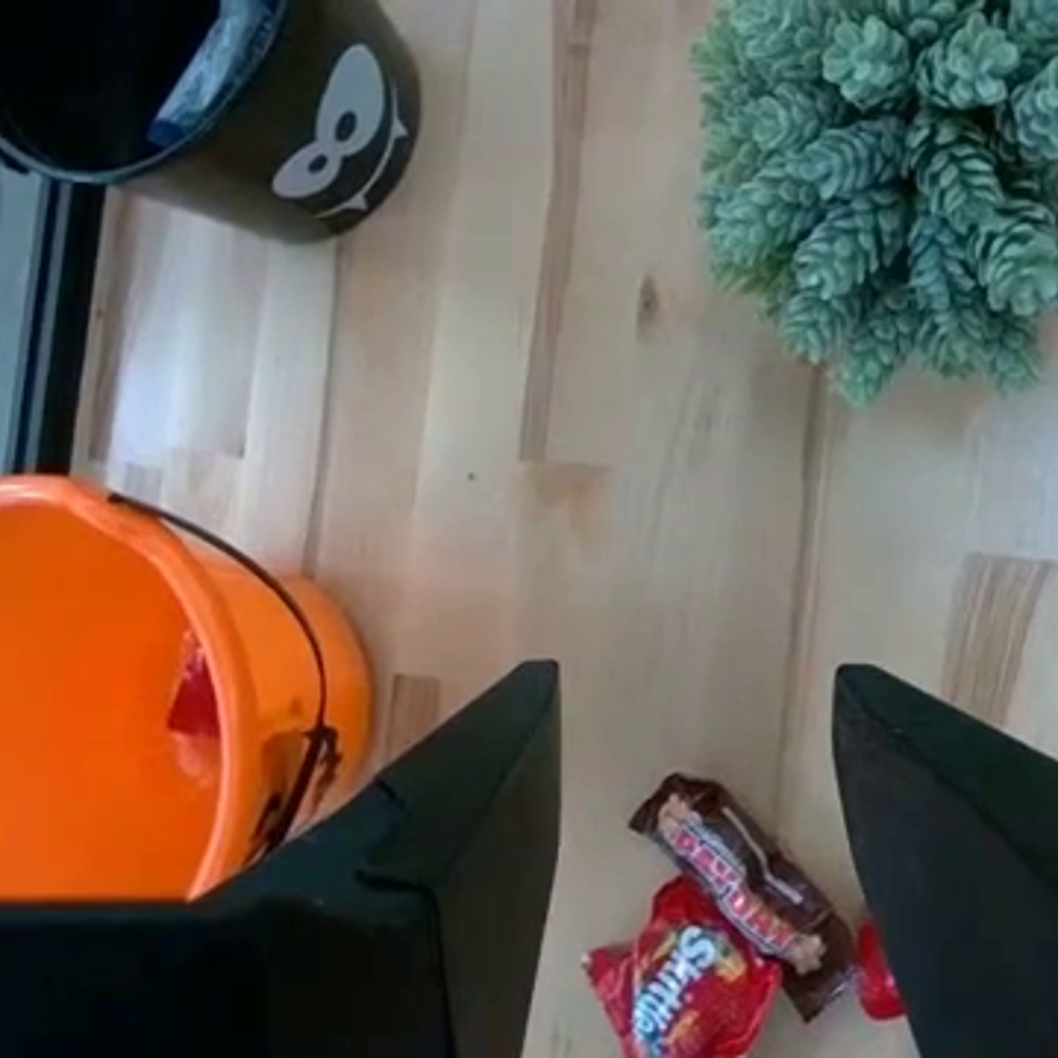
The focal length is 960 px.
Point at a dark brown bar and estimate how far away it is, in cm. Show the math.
Position in the image: (745, 859)
Edge pixels: (659, 785), (844, 990)
Size in pixels = sqrt((844 - 659)**2 + (990 - 785)**2) = 276 px
Real size ~ 9.6 cm
Distance from the camera = focal length * real size / size in pixels = 960 * 9.6 / 276 = 33.4 cm
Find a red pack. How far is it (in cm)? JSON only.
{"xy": [671, 971], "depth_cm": 34.8}
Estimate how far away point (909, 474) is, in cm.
35.6
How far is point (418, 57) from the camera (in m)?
0.417
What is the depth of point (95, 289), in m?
0.457
